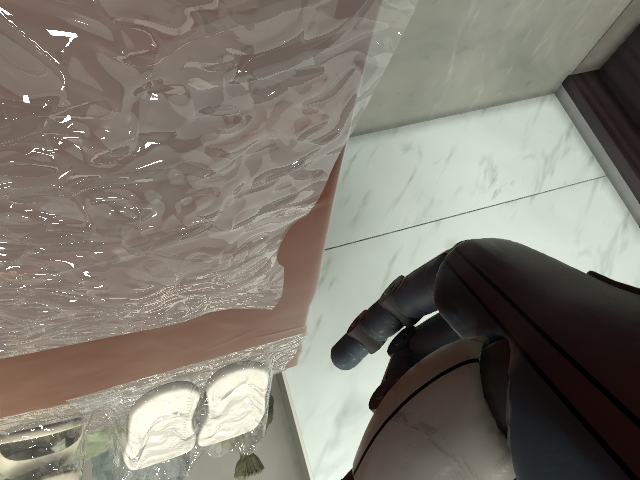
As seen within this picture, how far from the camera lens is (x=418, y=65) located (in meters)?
1.107

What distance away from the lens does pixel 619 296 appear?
0.221 ft

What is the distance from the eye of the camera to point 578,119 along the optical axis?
1376 millimetres

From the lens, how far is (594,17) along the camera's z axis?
114.7 centimetres

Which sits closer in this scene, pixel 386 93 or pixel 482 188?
pixel 386 93

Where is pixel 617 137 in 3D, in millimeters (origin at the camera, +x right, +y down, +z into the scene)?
(879, -303, 1279)

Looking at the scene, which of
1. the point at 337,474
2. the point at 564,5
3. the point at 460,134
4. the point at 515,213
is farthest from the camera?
the point at 460,134

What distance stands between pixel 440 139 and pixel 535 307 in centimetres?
134.1

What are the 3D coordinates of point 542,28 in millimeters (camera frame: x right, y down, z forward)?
(577, -549, 1123)

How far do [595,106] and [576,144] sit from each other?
119 mm

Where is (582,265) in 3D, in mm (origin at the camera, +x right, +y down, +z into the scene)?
(727, 71, 1199)

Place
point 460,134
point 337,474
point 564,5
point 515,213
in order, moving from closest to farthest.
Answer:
point 337,474 < point 564,5 < point 515,213 < point 460,134

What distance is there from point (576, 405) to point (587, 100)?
1.563 m

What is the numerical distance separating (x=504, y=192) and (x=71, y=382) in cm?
119.8

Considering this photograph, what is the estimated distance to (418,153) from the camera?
51.32 inches

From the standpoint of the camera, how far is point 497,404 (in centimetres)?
6.9

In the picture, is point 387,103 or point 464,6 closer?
point 464,6

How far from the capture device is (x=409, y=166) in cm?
128.3

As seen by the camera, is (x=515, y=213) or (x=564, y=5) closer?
(x=564, y=5)

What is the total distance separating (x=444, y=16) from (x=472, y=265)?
3.445 ft

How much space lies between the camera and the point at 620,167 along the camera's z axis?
1.268m

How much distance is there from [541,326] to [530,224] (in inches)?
51.25

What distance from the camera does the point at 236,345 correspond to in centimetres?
47.2
